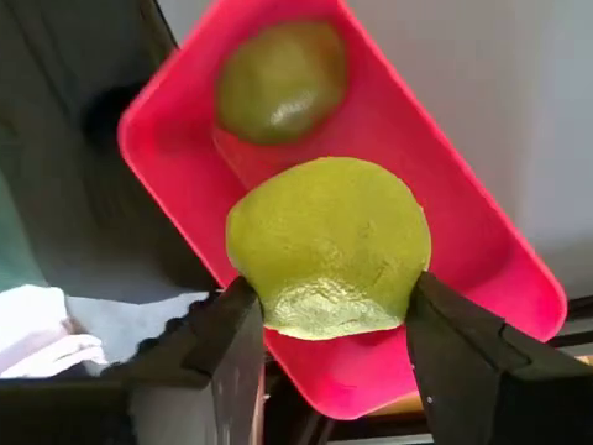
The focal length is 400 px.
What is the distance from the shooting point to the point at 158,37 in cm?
26.6

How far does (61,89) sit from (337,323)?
0.326m

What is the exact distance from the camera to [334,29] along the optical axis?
7.05 inches

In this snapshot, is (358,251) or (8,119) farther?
(8,119)

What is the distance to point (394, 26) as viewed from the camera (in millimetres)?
204

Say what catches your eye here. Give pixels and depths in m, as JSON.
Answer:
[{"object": "pink basket", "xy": [460, 235], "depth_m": 0.215}]

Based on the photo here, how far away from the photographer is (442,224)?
0.714 ft

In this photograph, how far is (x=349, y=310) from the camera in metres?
0.095

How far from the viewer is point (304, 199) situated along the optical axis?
9.5 centimetres

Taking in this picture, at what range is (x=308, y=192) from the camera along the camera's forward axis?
96 millimetres

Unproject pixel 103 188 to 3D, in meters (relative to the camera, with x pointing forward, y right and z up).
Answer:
(0.363, -0.175, 0.031)

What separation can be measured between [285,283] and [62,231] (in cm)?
36.8

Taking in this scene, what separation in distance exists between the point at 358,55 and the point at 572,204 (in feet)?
0.420

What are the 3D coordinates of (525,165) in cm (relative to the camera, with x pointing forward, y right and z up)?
(19.8, 11.5, 2.9)

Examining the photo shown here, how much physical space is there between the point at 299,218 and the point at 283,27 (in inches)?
4.81

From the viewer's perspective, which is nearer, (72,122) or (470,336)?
(470,336)

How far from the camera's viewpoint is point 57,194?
36.7 cm

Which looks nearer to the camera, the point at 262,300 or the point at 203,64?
the point at 262,300
